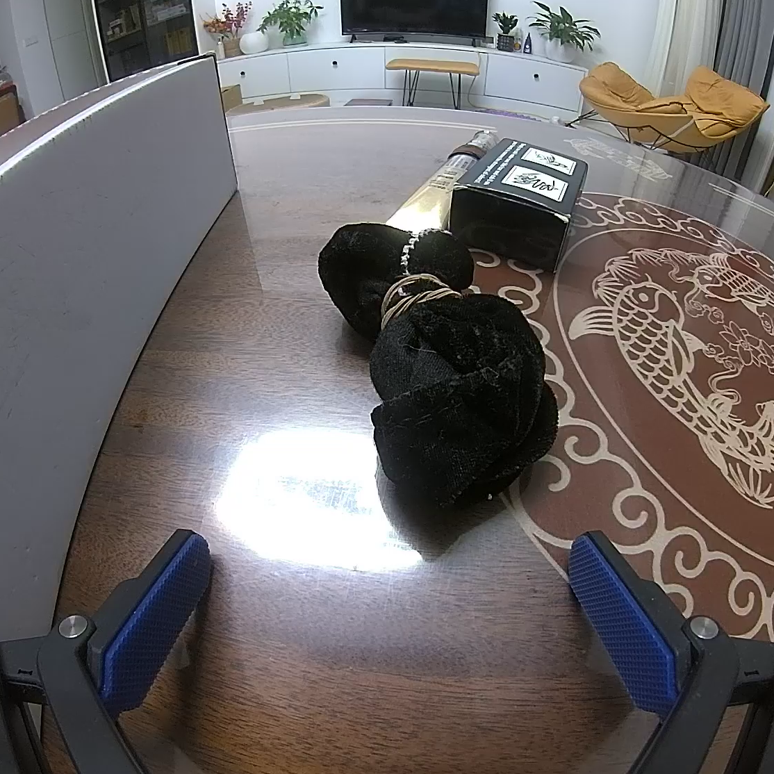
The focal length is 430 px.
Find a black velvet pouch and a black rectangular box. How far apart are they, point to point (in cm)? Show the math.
Black velvet pouch: at (360, 265), depth ≈ 14.5 cm
Black rectangular box: at (511, 205), depth ≈ 17.7 cm
Offset across the image ≈ 8.1 cm
Depth offset = 17.7 - 14.5 = 3.2 cm
Total distance = sqrt(offset across the image^2 + depth offset^2) = sqrt(8.1^2 + 3.2^2) = 8.7 cm
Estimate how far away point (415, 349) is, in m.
0.116
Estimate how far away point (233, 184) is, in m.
0.249
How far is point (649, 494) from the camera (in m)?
0.125
